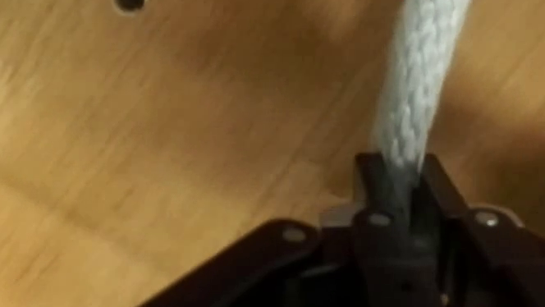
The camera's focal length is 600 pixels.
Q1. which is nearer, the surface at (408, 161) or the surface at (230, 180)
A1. surface at (408, 161)

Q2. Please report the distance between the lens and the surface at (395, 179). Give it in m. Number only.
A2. 0.156

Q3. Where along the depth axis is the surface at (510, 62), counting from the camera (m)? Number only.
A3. 0.192

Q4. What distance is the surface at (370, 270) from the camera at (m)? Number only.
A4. 0.102

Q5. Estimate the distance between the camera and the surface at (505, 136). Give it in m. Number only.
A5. 0.200

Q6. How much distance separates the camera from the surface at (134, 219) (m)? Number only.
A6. 0.204

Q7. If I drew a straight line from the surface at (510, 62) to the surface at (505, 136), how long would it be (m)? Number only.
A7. 0.025

